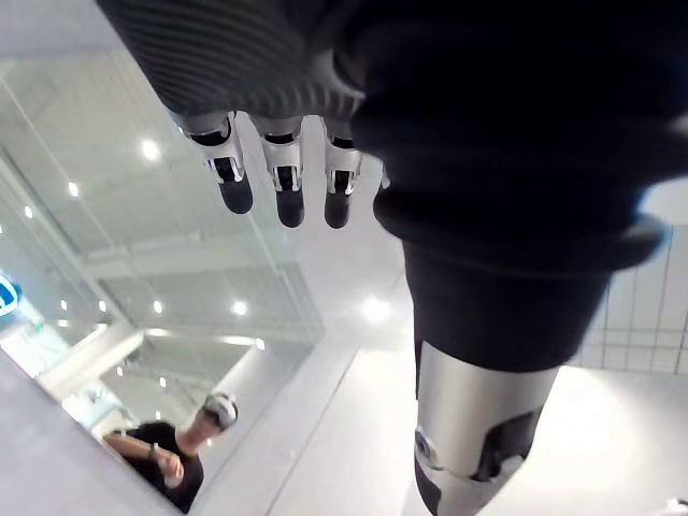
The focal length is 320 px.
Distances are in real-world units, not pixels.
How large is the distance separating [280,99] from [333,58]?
2.1 cm

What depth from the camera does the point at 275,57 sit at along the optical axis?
61mm

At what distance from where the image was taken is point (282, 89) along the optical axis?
0.231 feet

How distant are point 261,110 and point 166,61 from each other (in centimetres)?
2.1

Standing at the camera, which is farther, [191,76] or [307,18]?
[191,76]

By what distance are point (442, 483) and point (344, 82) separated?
3.46 inches

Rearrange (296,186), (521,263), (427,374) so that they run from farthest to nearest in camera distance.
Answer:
(296,186), (427,374), (521,263)

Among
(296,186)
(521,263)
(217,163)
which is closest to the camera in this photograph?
(521,263)

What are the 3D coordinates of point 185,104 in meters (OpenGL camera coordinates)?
(-0.042, 0.042, -0.083)

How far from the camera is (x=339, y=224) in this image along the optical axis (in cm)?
21.0

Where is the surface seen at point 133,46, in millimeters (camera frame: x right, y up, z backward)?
(-45, 46, -67)

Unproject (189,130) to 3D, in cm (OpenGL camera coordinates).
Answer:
(-5.1, 4.3, -10.1)

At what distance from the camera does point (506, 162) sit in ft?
0.14

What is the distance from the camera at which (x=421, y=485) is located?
0.08m

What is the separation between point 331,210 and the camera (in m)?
0.20

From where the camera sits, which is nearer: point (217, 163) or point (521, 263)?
point (521, 263)

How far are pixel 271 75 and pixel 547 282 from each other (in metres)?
0.07

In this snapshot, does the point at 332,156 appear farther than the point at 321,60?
Yes

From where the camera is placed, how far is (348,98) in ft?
0.23

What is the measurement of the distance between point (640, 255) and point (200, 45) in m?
0.08

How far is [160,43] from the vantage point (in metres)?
0.06

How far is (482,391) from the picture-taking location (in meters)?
0.06
